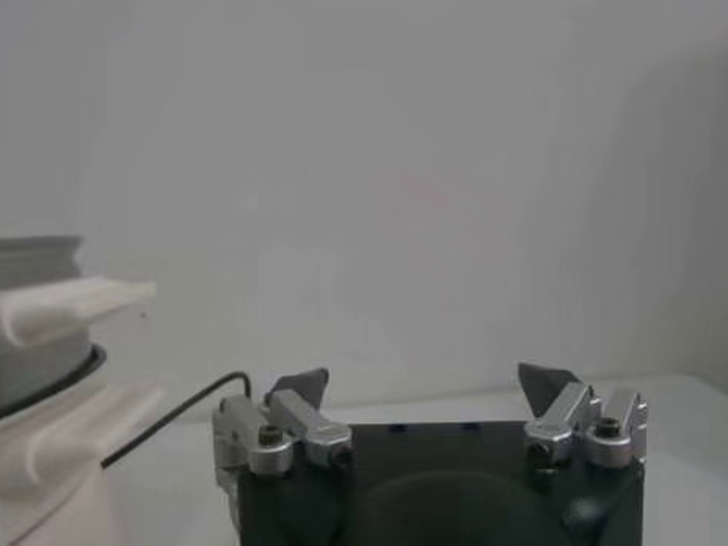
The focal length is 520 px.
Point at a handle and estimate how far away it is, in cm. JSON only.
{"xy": [8, 320], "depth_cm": 20.5}
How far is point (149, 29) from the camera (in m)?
0.545
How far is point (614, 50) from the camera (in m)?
0.556
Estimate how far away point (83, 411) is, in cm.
24.6
